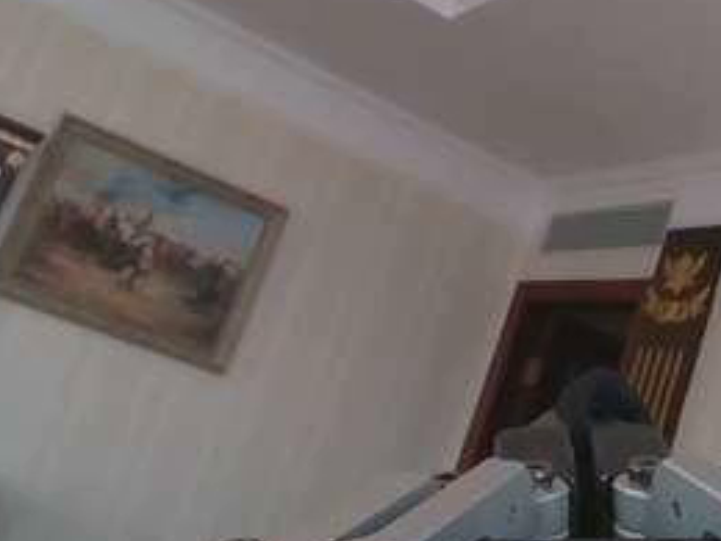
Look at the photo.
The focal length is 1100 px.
How far back from the lens is pixel [148, 467] (m)? Approximately 3.67 m.
What's the depth of pixel [42, 239] in this frame (m)? Approximately 3.54 m.
Depth reading at pixel [481, 134] (m)? Approximately 3.91 m.
Can you tell how far pixel [533, 9] is from the camera (m)? Approximately 2.78 m.
Can you tell how far pixel [622, 220] is from the camera (m)? Approximately 3.65 m.
Range to pixel [217, 400] (m)? Approximately 3.75 m.
What's the range from the camera to pixel [661, 142] (m)? Approximately 3.37 m.
Could you work out the distance between pixel [42, 239] and pixel [217, 400] (m)? Approximately 0.76 m.
